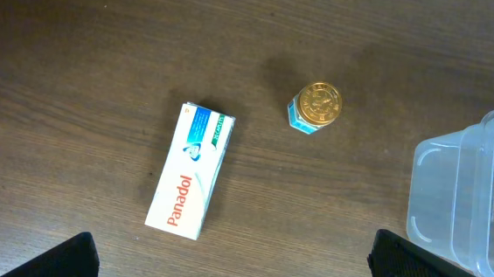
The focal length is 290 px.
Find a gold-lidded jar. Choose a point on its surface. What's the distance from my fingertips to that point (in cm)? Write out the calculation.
Where the fingertips would meet: pixel (234, 247), depth ≈ 9.5 cm
Gold-lidded jar: pixel (316, 105), depth ≈ 25.5 cm
Ahead = object depth - fingertip depth = 25.5 - 9.5 = 16.0 cm
Right of the fingertips ≈ 7.3 cm
Down from the fingertips ≈ -7.1 cm
Straight-line distance = √(ahead² + right² + down²) = √(16.0² + 7.3² + (-7.1)²) = 19.0 cm
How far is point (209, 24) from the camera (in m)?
0.314
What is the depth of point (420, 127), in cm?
31.0
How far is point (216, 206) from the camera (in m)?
0.291
